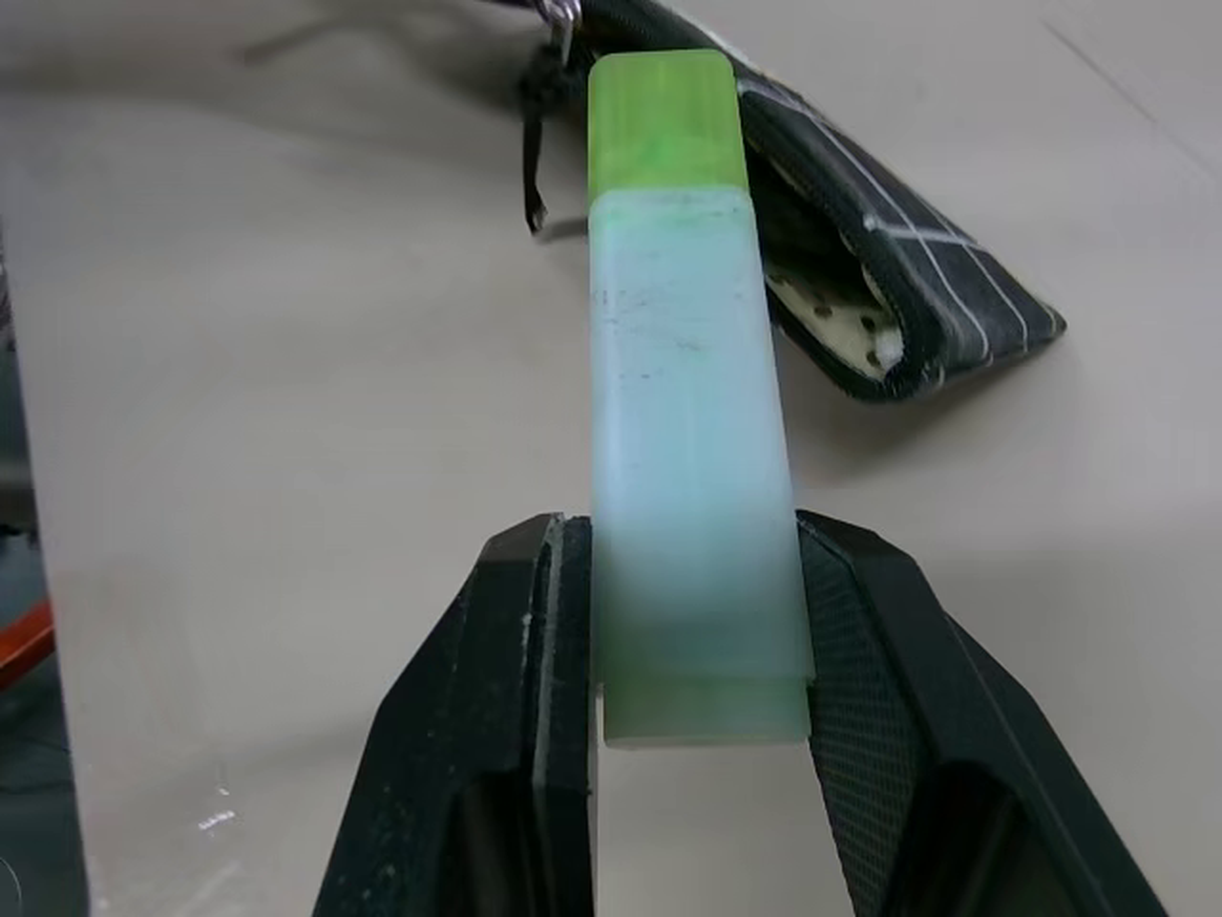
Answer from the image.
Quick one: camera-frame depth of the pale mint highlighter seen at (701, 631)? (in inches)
3.2 in, roughly.
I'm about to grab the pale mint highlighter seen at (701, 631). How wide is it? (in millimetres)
23 mm, roughly.
